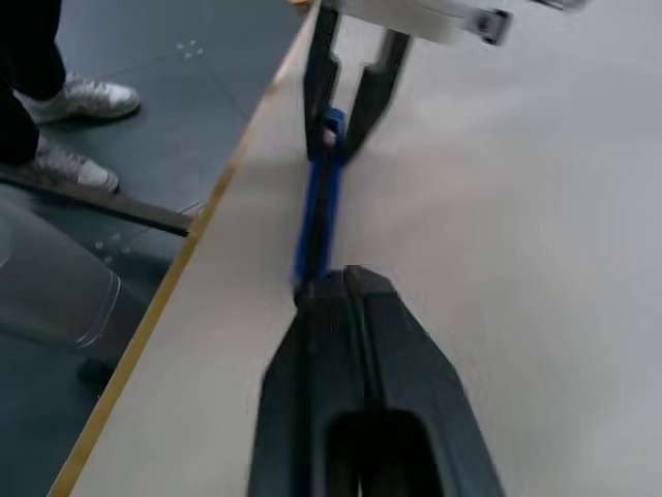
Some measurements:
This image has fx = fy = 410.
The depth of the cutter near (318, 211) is 7.4 in.
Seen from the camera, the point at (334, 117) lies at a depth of 8.4 in.
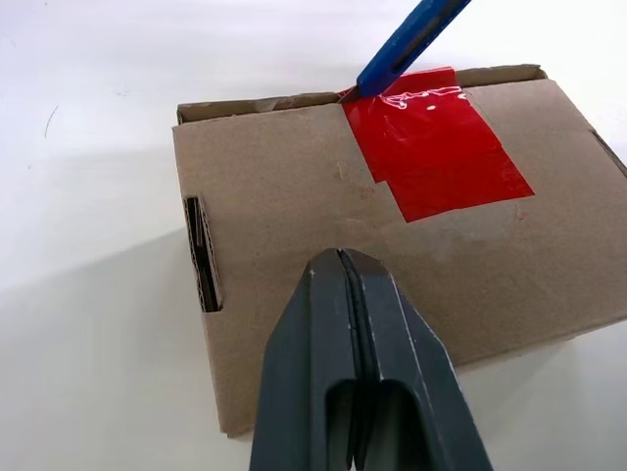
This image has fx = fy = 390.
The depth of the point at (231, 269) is 4.0 in.
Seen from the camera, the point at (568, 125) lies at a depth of 5.3 in.
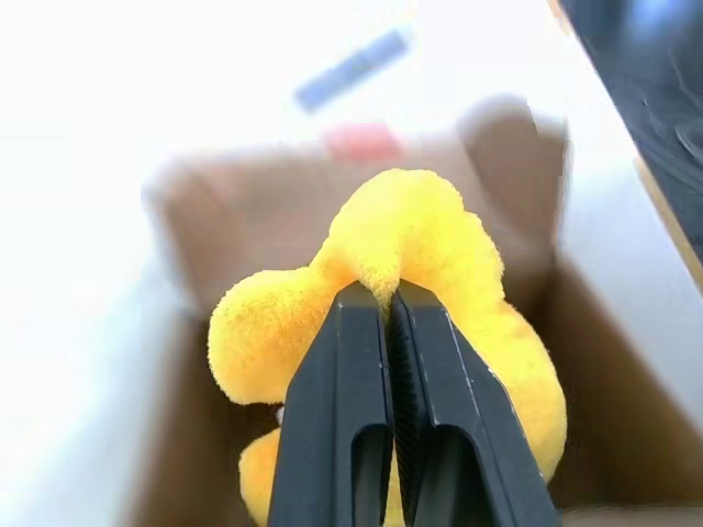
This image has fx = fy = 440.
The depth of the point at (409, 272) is 4.0 in.
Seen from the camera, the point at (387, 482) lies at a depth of 2.5 in.
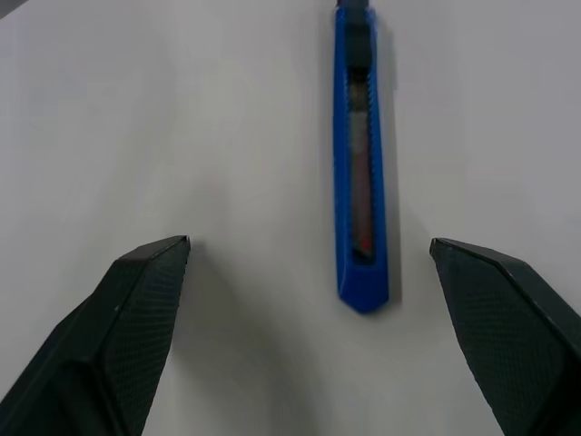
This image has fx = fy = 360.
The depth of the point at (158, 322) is 3.1 in.
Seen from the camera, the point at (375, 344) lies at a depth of 3.9 in.
